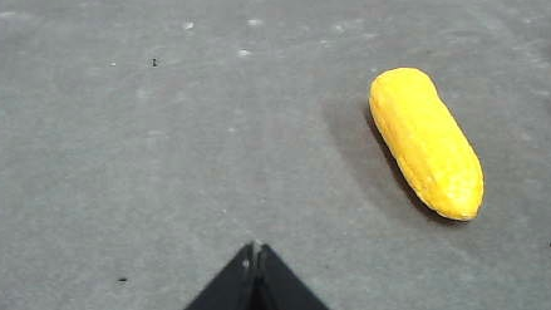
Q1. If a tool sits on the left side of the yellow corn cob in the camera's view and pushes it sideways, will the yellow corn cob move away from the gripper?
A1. yes

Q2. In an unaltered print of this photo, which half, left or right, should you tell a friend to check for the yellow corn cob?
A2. right

